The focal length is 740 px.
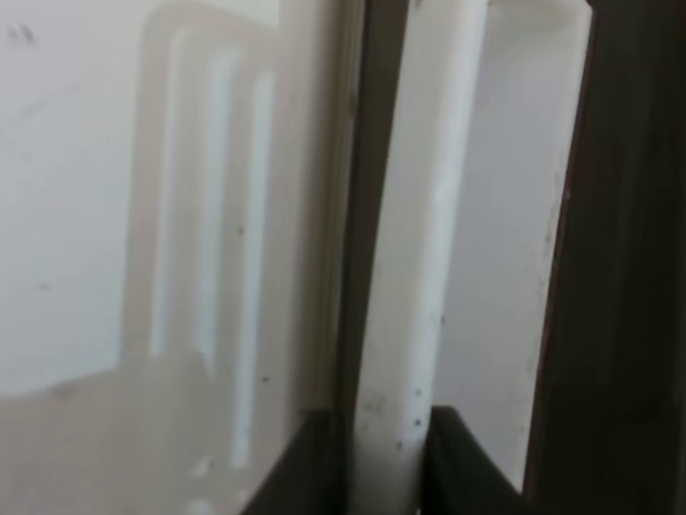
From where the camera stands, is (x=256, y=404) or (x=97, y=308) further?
(x=256, y=404)

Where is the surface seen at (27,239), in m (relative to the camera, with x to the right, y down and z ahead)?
(-0.055, -0.003, 0.131)

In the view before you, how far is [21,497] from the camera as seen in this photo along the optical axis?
0.135 m

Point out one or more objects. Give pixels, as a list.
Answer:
- flat white loop handle (410, 268)

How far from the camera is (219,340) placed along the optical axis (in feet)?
0.531

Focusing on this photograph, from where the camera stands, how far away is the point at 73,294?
0.138m

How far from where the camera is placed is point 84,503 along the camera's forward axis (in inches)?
5.67

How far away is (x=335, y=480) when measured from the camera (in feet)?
0.316

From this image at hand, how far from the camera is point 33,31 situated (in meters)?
0.128

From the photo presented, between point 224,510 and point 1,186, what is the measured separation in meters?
0.085

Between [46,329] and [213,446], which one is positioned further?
[213,446]

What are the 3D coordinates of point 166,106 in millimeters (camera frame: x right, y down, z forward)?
(-35, -30, 147)

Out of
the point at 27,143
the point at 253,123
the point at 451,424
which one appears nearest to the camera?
the point at 451,424

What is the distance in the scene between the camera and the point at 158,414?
15.3 cm

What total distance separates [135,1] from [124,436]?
0.083 metres

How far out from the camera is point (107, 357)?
144 mm

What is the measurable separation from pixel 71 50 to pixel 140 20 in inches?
0.60

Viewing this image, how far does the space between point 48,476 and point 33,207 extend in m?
0.049
